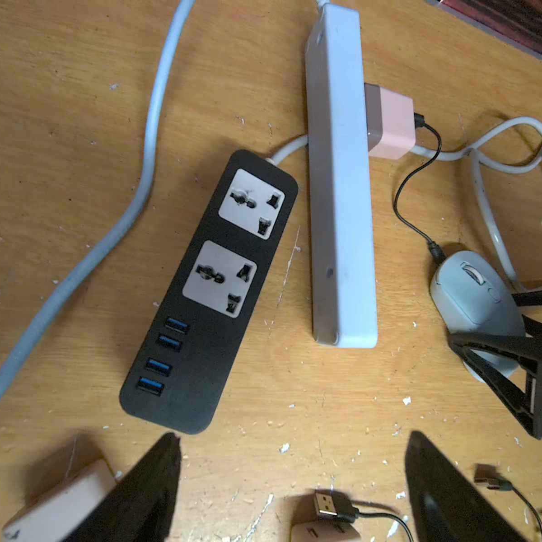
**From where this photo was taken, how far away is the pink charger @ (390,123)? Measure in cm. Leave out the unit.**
22.0

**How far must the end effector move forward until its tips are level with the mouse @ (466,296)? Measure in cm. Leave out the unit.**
14.8

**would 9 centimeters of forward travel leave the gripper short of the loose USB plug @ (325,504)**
no

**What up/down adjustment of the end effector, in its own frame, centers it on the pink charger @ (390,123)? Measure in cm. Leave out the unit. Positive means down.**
-7.9

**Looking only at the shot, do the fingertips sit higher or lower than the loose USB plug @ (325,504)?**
higher

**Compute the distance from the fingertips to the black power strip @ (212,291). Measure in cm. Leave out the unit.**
9.9

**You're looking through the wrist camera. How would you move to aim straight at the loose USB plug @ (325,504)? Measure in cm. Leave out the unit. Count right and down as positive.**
(2.5, 12.7)

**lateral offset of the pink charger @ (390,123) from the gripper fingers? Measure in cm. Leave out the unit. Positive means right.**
7.6

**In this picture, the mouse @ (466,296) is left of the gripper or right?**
right

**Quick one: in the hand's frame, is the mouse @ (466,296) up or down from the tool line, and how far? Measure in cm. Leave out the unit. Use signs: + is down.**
3.7

